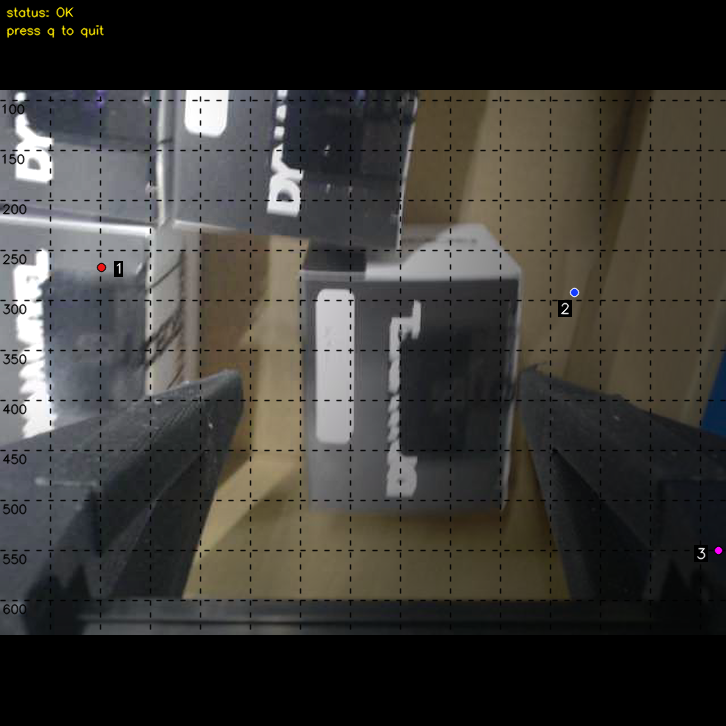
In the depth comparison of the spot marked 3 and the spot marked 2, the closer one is the spot marked 3.
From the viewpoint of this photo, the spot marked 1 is 6.0 in away.
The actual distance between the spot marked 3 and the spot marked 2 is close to 5.6 in.
